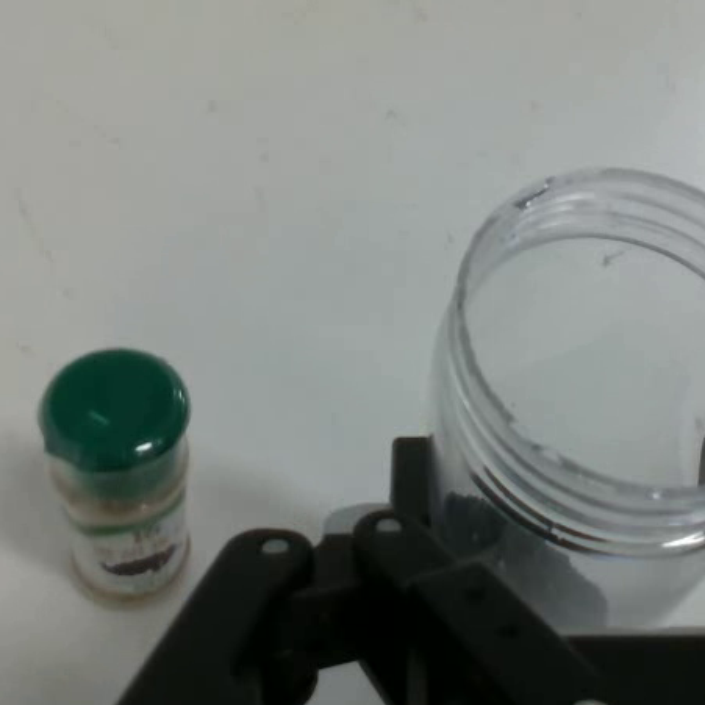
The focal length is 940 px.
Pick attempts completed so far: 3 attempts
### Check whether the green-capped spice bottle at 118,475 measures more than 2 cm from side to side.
Yes.

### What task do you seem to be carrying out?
I seem to be grasping or handling the large clear jar with the gripper.

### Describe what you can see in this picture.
A black gripper is at the rim of a large, open clear jar on a white surface, with a small green-capped spice bottle standing to the left.

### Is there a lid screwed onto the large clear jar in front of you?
No, the large clear jar is open at the top.

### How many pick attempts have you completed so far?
I have completed 3 pick attempts so far.

